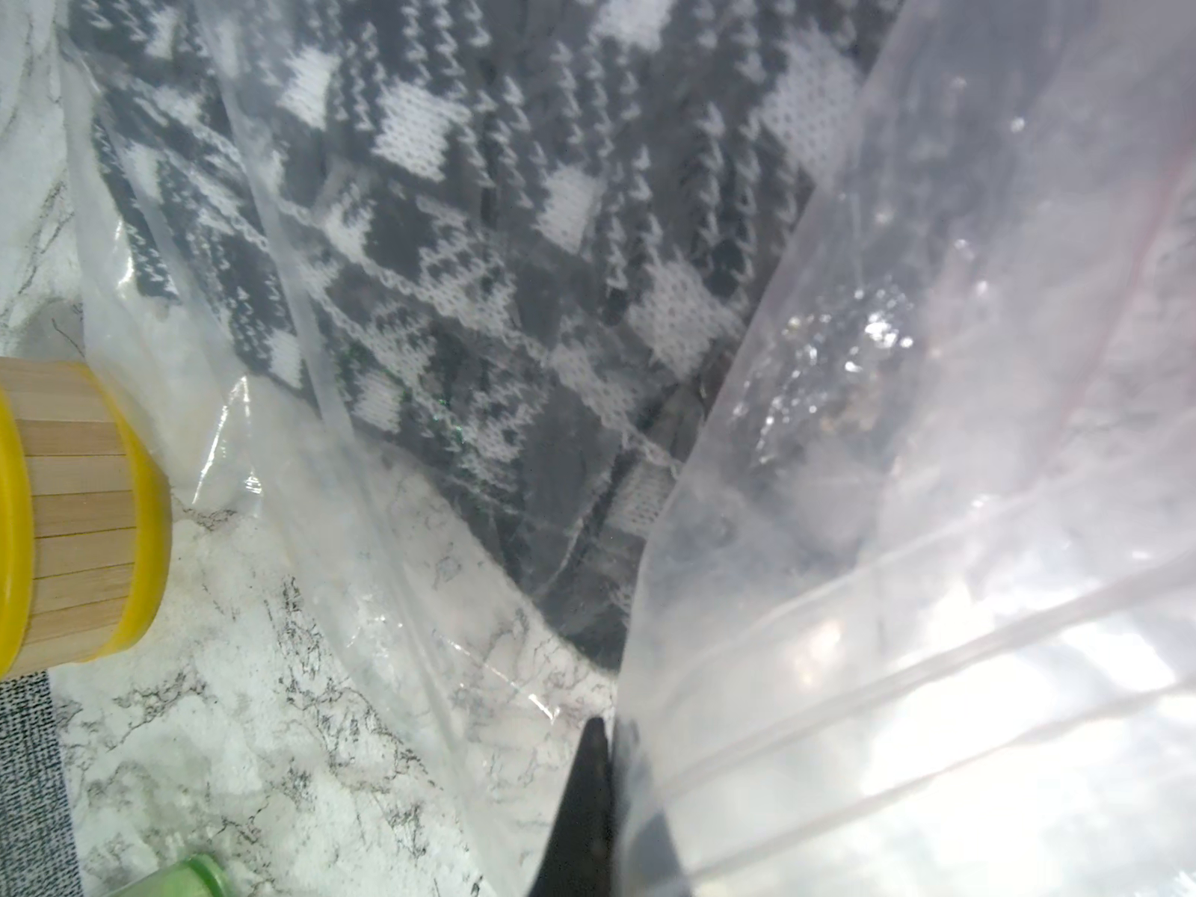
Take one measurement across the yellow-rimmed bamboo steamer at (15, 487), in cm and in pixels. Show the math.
Real size ≈ 14.4 cm
Edge pixels: (0, 358), (38, 670)
Size in the image = √((38 - 0)² + (670 - 358)²) = 314 px
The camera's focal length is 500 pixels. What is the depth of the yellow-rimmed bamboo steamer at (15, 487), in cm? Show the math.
Depth = focal length × real size / size in the image = 500 × 14.4 / 314 = 22.9 cm
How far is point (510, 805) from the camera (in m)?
0.184
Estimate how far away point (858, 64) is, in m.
0.100
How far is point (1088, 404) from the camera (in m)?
0.110
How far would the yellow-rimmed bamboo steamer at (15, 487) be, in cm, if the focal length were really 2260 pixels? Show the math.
Depth = focal length × real size / size in the image = 2260 × 14.4 / 314 = 103.6 cm
